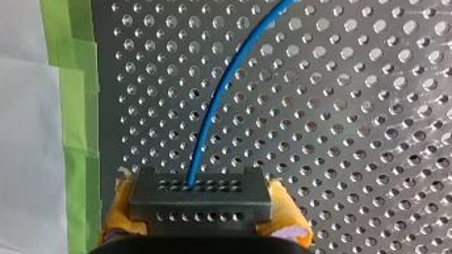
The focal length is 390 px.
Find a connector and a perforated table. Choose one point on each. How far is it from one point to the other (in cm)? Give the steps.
Connector: pixel (201, 199), depth ≈ 12.5 cm
Perforated table: pixel (373, 137), depth ≈ 31.6 cm
Difference in the image plane ≈ 14.3 cm
Depth difference = 31.6 − 12.5 = 19.1 cm
Total distance = √(difference in the image plane² + depth difference²) = √(14.3² + 19.1²) = 23.9 cm
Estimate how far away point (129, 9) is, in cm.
33.6
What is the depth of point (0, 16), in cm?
37.6
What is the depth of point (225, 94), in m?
0.338
